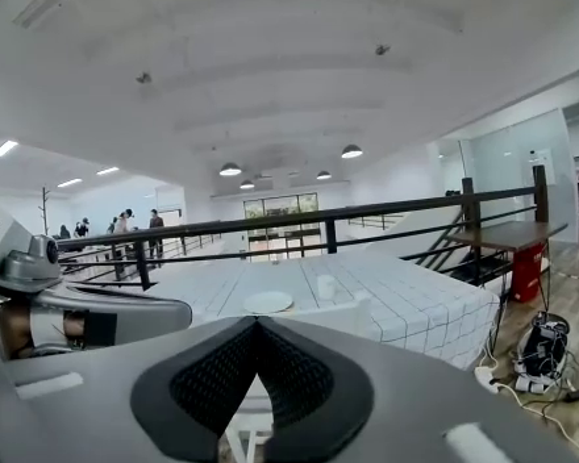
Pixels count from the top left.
Is point (107, 338) in excess of 4 cm from the lens?
[A] Yes
[B] No
A

I'd like the distance from the camera to the chair at (353, 312).
[A] 25 cm
[B] 57 cm
[C] 38 cm
C

Does point (263, 69) appear closer to the camera than point (205, 54) in this picture?
[A] Yes
[B] No
B

I'd like the distance from the camera to point (250, 70).
[A] 576 cm
[B] 119 cm
[C] 262 cm
C

Work out how far point (75, 211) is from the camera's viewpoint.
[A] 76 cm
[B] 158 cm
[C] 327 cm
C

Say whether point (262, 96) is located less than 600 cm from the camera that shot this.
[A] No
[B] Yes
B

